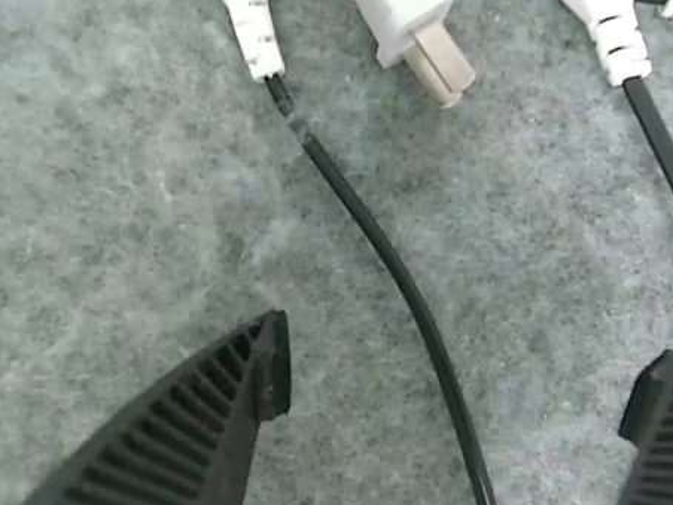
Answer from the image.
Measured from the camera, the spot at (538,291) is 5.7 inches away.
The plugs at (399,11) lie at a distance from the spot at (538,291) of about 2.6 inches.
The distance between the camera and the plugs at (399,11) comes out to 4.9 inches.
Relative to the camera, the spot at (118,496) sits at a depth of 3.3 inches.
The spot at (349,414) is at a depth of 5.3 inches.
Relative to the camera, the spot at (566,340) sits at a depth of 5.7 inches.
